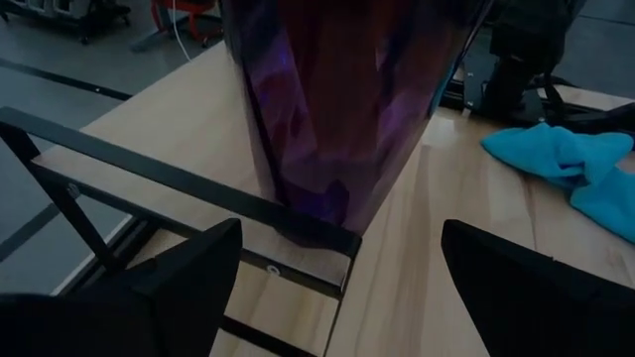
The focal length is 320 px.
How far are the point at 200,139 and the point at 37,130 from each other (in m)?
0.08

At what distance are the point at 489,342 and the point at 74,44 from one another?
10.230ft

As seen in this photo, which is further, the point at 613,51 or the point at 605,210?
the point at 613,51

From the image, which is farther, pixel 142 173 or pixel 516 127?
pixel 516 127

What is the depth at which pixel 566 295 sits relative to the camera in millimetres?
61

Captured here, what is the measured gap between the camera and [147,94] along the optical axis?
248 mm

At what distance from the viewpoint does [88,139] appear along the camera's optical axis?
15.5 centimetres

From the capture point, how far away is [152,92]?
25.1 centimetres

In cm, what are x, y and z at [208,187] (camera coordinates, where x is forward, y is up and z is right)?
(13.8, -0.3, -4.8)

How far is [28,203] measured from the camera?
1347 millimetres

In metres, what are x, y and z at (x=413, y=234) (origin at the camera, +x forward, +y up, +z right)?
(0.350, -0.057, 0.102)

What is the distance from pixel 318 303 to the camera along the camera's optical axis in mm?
288

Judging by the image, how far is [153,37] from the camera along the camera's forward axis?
8.016ft

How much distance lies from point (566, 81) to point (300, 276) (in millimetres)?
717

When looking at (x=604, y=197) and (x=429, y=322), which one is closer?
(x=429, y=322)

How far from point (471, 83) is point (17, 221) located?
1.69 metres

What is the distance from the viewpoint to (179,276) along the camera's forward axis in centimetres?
6.6
